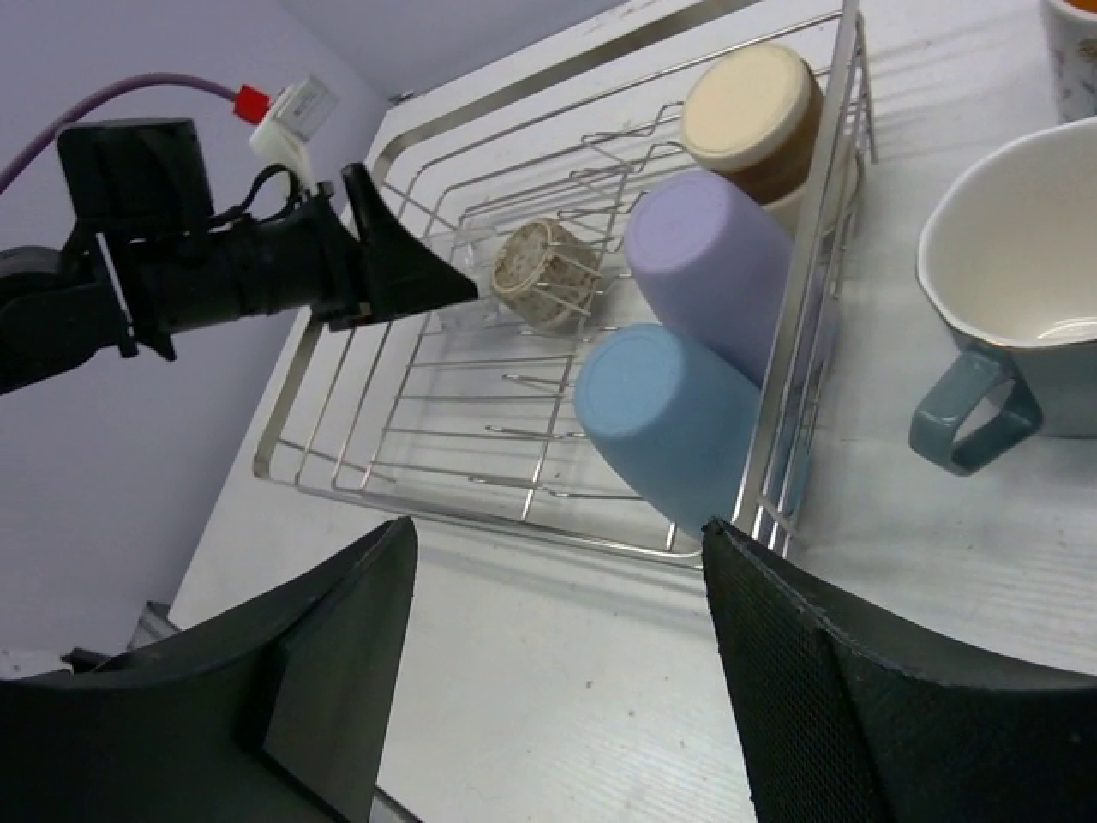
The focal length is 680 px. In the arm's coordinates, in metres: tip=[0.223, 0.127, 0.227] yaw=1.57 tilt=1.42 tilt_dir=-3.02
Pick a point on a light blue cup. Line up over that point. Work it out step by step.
Light blue cup: pixel (669, 412)
Going straight down, the gripper lands at: (870, 646)
Error right in the picture ≈ -0.017 m
Error up in the picture ≈ 0.066 m
Picture right, in the arm's axes = (cos(yaw), sin(yaw)) = (cos(1.57), sin(1.57)) = (0.001, 1.000)
Picture up, in the arm's axes = (-sin(yaw), cos(yaw)) = (-1.000, 0.001)
Move = error right × picture right + error up × picture up = -0.017 × (0.001, 1.000) + 0.066 × (-1.000, 0.001) = (-0.066, -0.017) m
Goal = tip + move = (0.223, 0.127) + (-0.066, -0.017) = (0.157, 0.110) m
Distance to move = √((-0.066)² + (-0.017)²) = 0.068 m
Lined up before moving (within 0.02 m)? 0.068 ≥ 0.02, so no
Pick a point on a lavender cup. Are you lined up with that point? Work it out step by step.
Lavender cup: pixel (707, 256)
Going straight down, the gripper lands at: (870, 646)
Error right in the picture ≈ 0.005 m, ignoring height (the point only appears left of the landing spot because of the viewpoint)
Error up in the picture ≈ 0.131 m
Picture right, in the arm's axes = (cos(yaw), sin(yaw)) = (cos(1.57), sin(1.57)) = (0.001, 1.000)
Picture up, in the arm's axes = (-sin(yaw), cos(yaw)) = (-1.000, 0.001)
Move = error right × picture right + error up × picture up = 0.005 × (0.001, 1.000) + 0.131 × (-1.000, 0.001) = (-0.131, 0.005) m
Goal = tip + move = (0.223, 0.127) + (-0.131, 0.005) = (0.092, 0.132) m
Distance to move = √((-0.131)² + 0.005²) = 0.131 m
Lined up (within 0.02 m)? 0.131 ≥ 0.02, so no
